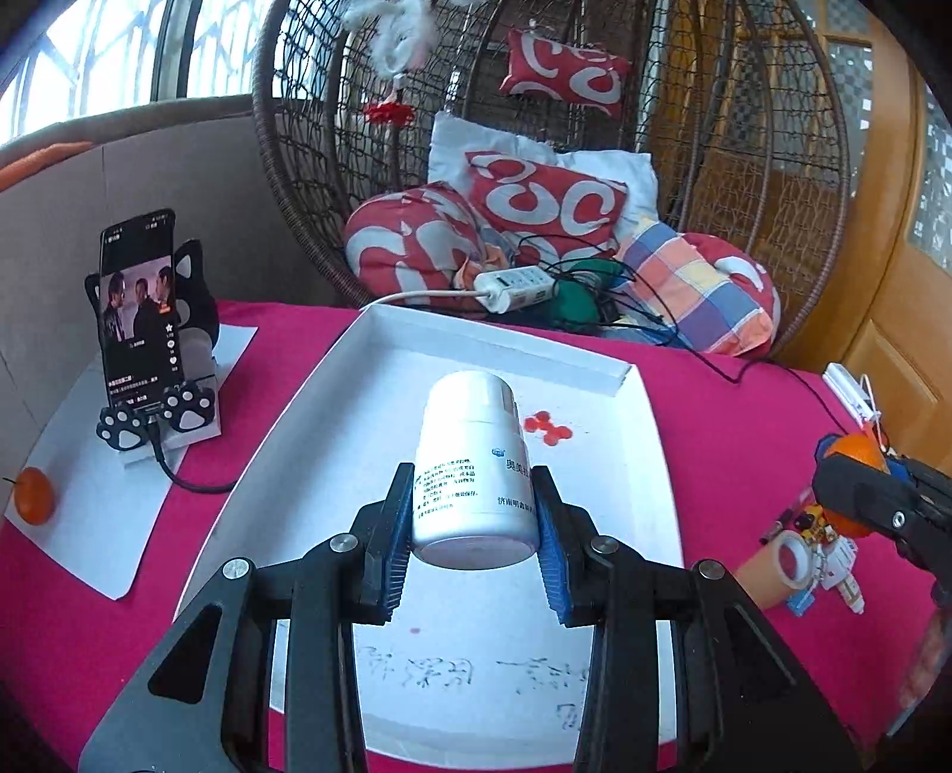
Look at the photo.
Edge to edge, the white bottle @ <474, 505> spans 1.2 inches.
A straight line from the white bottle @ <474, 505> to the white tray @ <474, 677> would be 5.3 inches long.
